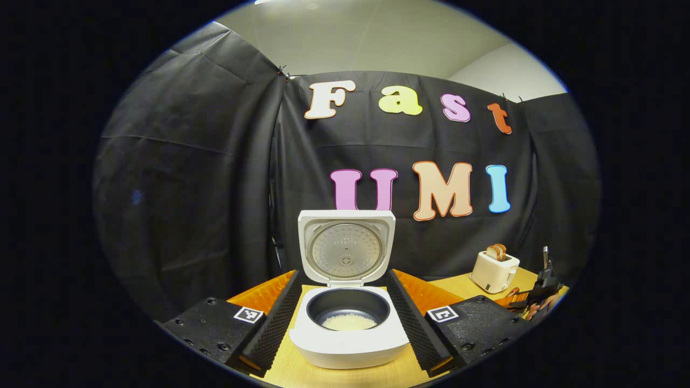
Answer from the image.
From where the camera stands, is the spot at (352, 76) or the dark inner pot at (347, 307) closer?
Closer: the dark inner pot at (347, 307)
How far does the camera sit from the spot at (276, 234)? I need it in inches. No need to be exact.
Estimated at 30 in.
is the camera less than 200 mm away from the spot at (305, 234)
No.
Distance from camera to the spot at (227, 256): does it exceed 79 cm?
No.
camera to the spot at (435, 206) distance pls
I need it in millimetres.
Roughly 734 mm from the viewpoint.
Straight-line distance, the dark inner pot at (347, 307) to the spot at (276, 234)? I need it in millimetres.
It's about 527 mm.
